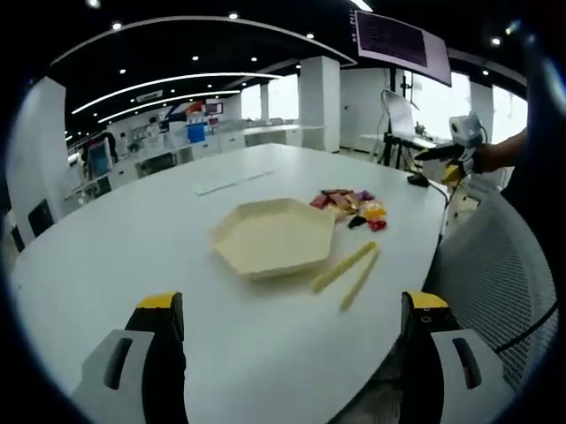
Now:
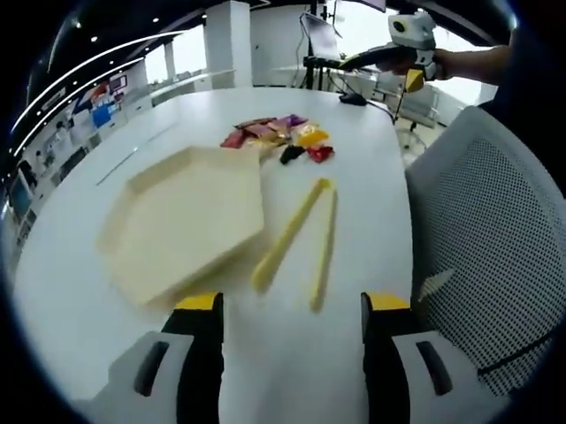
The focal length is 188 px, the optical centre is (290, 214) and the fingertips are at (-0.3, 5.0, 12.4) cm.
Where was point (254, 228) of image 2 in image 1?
[322, 256]
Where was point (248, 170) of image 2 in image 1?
[325, 226]
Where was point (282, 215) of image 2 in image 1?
[339, 257]
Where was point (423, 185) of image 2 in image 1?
[446, 260]
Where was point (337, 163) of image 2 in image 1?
[386, 234]
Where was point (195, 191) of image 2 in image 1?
[288, 229]
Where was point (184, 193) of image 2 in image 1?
[280, 228]
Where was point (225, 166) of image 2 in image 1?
[311, 219]
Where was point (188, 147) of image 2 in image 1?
[287, 199]
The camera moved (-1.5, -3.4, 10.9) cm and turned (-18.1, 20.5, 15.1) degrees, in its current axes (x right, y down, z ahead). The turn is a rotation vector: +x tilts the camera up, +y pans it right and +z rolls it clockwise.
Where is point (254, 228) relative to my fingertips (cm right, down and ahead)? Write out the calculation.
In image 1: (322, 256)
Lens distortion: small
Without the rotation = (322, 256) rotated by (18.1, -20.5, -15.1) degrees = (256, 195)
Disparity in y = 195 − 228 = -33 px
Pixels from centre = 195 − 214 = -19 px
Depth = (focal length × move down − pixels from centre × move ahead) / disparity = (188 × (-3.4) − (-19) × 10.9) / (-33) = (-639.2 − (-207.1)) / (-33) = -432.1 / (-33) = 13.1 cm
Right of the camera = (x − centre x) × depth / focal length = (254 − 290) × 13.1 / 188 = -2.5 cm
Down from the camera = (y − centre y) × depth / focal length = (228 − 214) × 13.1 / 188 = 1.0 cm
From the fingertips = (right, down, depth) − fingertips = (-2.5, 1.0, 13.1) − (-0.3, 5.0, 12.4) = (-2.2, -4.0, 0.7) cm
Between the fingers? no
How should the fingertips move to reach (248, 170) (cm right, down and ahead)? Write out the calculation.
In image 1: (325, 226)
Lens distortion: small
Without the rotation = (325, 226) rotated by (18.1, -20.5, -15.1) degrees = (251, 165)
Disparity in y = 165 − 170 = -5 px, too small to triangulate
Estimated depth ≈ 21.6 cm
Right of the camera ≈ -5.0 cm
Down from the camera ≈ -5.2 cm
From the fingertips = (right, down, depth) − fingertips = (-5.0, -5.2, 21.6) − (-0.3, 5.0, 12.4) = (-4.7, -10.2, 9.2) cm
Between the fingers? no
